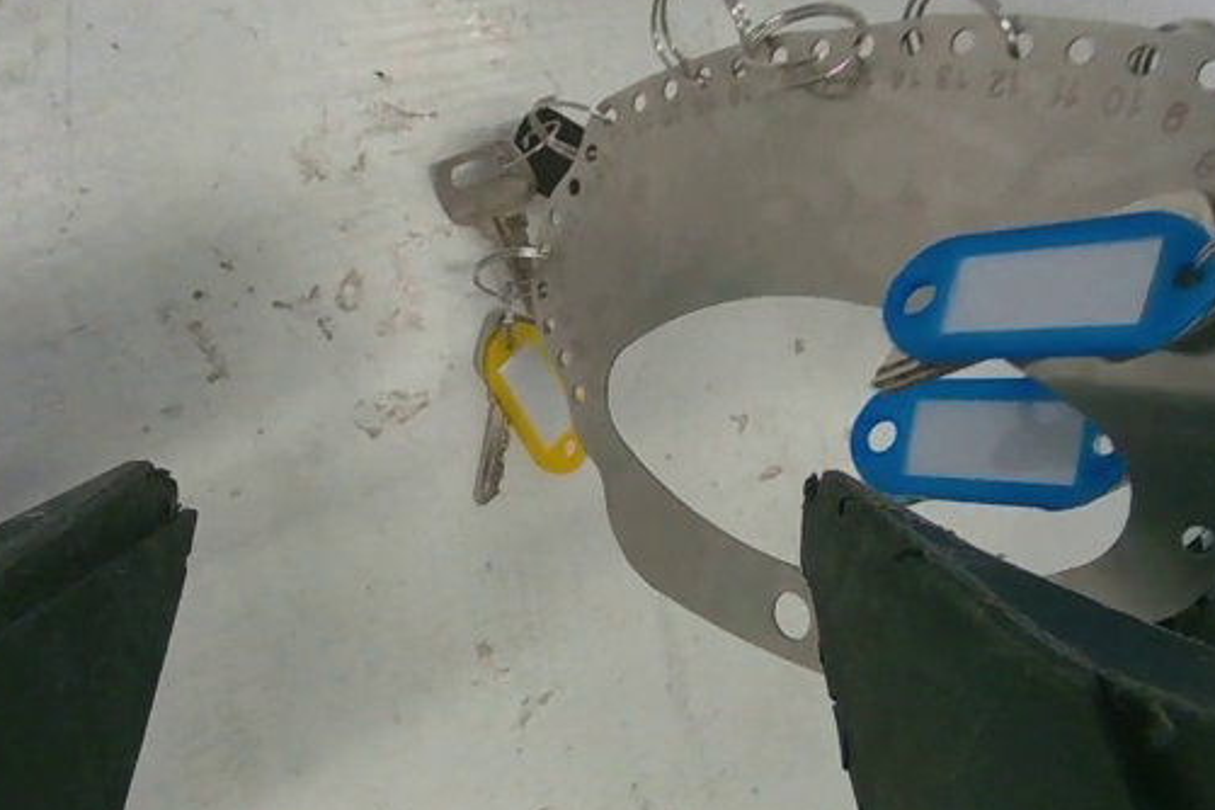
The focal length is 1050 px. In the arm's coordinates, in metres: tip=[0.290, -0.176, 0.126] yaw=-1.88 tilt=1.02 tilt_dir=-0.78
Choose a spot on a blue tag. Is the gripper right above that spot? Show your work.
Blue tag: at (968, 440)
Where the gripper would land: (207, 430)
Gap right in the image ≈ 0.070 m
Gap up in the image ≈ 0.007 m
Image right, in the arm's axes = (cos(yaw), sin(yaw)) = (cos(-1.88), sin(-1.88)) = (-0.304, -0.953)
Image up, in the arm's axes = (-sin(yaw), cos(yaw)) = (0.953, -0.304)
Move = gap right * image right + gap up * image up = 0.070 * (-0.304, -0.953) + 0.007 * (0.953, -0.304) = (-0.015, -0.069) m
Target = tip + move = (0.290, -0.176) + (-0.015, -0.069) = (0.275, -0.245) m
Distance to move = sqrt((-0.015)^2 + (-0.069)^2) = 0.071 m
Lined up (within 0.02 m)? 0.071 >= 0.02, so no
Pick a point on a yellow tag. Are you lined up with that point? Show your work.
Yellow tag: at (517, 369)
Where the gripper would land: (207, 430)
Gap right in the image ≈ 0.087 m
Gap up in the image ≈ 0.014 m
Image right, in the arm's axes = (cos(yaw), sin(yaw)) = (cos(-1.88), sin(-1.88)) = (-0.304, -0.953)
Image up, in the arm's axes = (-sin(yaw), cos(yaw)) = (0.953, -0.304)
Move = gap right * image right + gap up * image up = 0.087 * (-0.304, -0.953) + 0.014 * (0.953, -0.304) = (-0.013, -0.087) m
Target = tip + move = (0.290, -0.176) + (-0.013, -0.087) = (0.277, -0.263) m
Distance to move = sqrt((-0.013)^2 + (-0.087)^2) = 0.088 m
Lined up (within 0.02 m)? 0.088 >= 0.02, so no
